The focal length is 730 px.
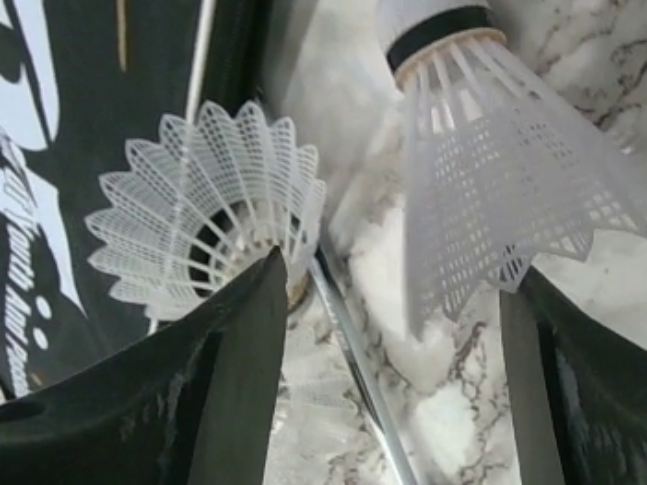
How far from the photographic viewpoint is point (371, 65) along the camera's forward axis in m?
0.195

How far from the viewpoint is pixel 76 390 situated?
0.090 m

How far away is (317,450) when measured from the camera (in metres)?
0.312

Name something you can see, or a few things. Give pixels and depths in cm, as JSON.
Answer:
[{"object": "shuttlecock", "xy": [500, 179], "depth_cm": 14.2}]

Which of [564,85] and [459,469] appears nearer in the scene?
[564,85]

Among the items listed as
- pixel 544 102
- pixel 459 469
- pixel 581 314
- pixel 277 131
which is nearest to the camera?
pixel 581 314

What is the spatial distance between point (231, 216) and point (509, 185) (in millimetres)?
100

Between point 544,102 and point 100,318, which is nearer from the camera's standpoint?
point 544,102

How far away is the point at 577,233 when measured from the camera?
0.443 ft

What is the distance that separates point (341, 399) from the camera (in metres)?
0.281

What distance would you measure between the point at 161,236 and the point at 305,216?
0.041m

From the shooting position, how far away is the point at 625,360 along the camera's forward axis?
0.089m

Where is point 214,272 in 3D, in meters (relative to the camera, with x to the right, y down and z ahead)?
(-0.031, 0.008, 0.219)

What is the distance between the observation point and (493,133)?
0.143 metres

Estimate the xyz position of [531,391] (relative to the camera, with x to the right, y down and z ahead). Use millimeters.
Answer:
(32, 23, 110)

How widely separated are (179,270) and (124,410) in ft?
0.426

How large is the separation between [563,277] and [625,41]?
66 mm

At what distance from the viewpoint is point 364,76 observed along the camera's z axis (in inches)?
7.82
